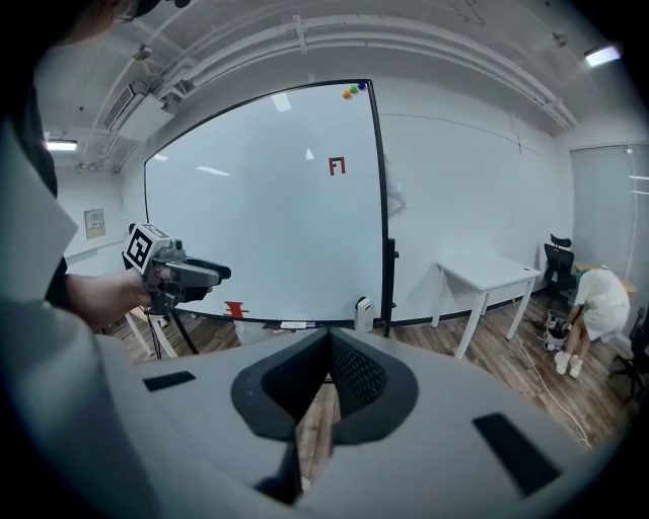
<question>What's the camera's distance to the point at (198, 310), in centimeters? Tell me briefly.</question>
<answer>The depth of the point at (198, 310) is 66.8cm.</answer>
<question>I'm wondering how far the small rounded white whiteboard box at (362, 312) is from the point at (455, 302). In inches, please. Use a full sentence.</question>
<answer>Between the point at (455, 302) and the small rounded white whiteboard box at (362, 312), the distance is 68.4in.</answer>
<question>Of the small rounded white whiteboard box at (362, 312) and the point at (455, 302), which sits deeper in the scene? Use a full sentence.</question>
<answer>Measured from the camera, the farther of the small rounded white whiteboard box at (362, 312) and the point at (455, 302) is the point at (455, 302).</answer>
